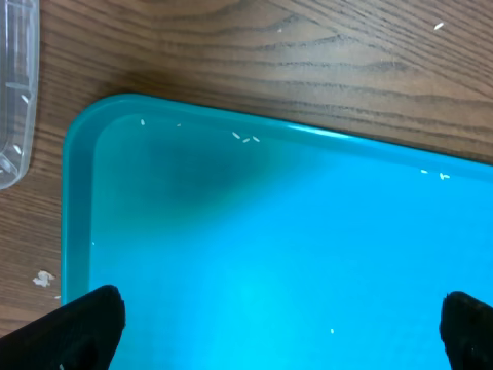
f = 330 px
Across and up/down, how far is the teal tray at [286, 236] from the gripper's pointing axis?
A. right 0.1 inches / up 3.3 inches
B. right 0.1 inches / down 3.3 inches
B. right 0.1 inches / down 3.3 inches
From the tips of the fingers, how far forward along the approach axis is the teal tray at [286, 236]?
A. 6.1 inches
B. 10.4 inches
A. 6.1 inches
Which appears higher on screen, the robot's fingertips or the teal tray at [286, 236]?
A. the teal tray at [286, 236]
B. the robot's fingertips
A. the teal tray at [286, 236]
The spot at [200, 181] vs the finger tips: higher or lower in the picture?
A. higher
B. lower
A. higher
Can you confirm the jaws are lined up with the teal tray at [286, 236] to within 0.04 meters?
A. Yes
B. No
B. No
